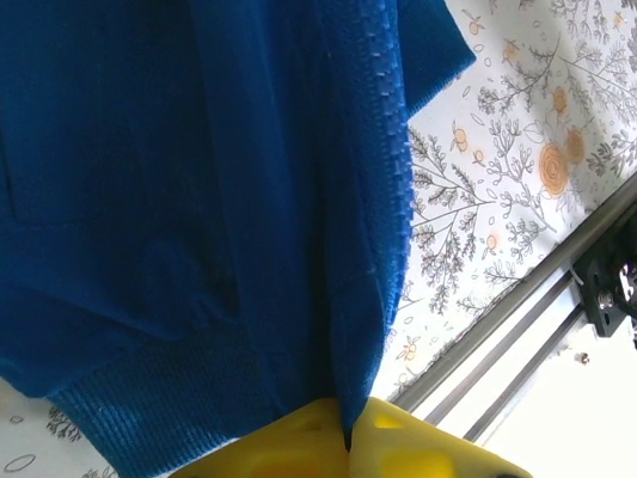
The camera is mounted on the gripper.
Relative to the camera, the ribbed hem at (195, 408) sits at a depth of 13.8 centimeters.
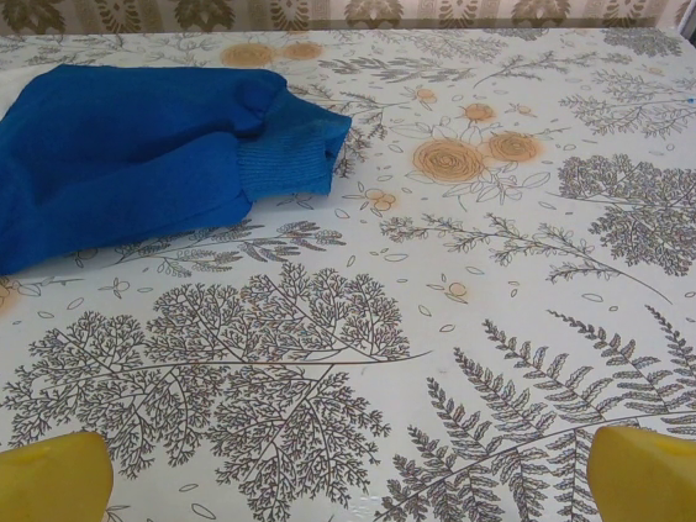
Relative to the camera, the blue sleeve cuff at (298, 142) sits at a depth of 22.4 centimeters.
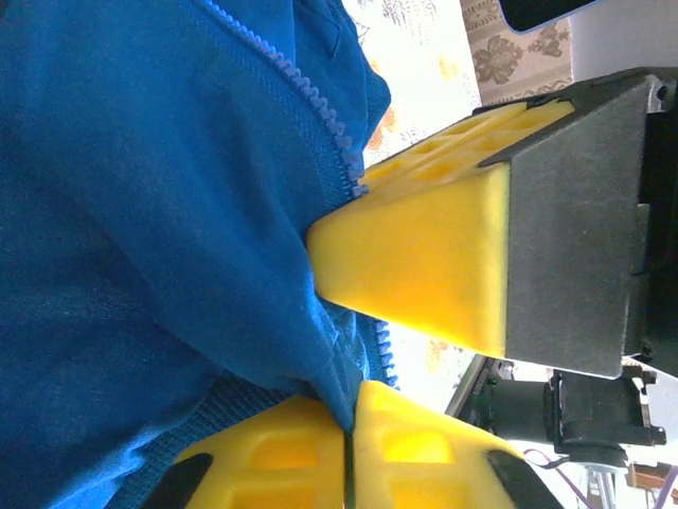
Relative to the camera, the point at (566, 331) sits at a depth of 7.4 centimeters.
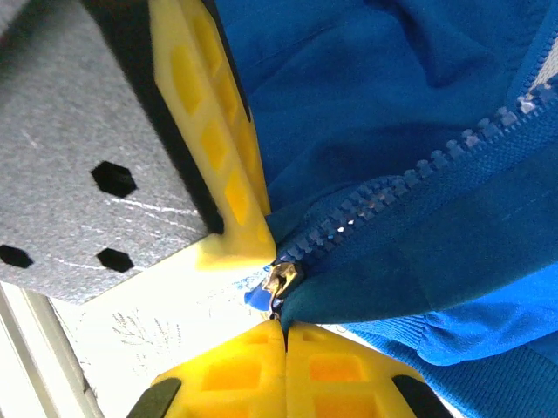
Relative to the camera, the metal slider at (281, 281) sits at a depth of 9.2 centimeters.
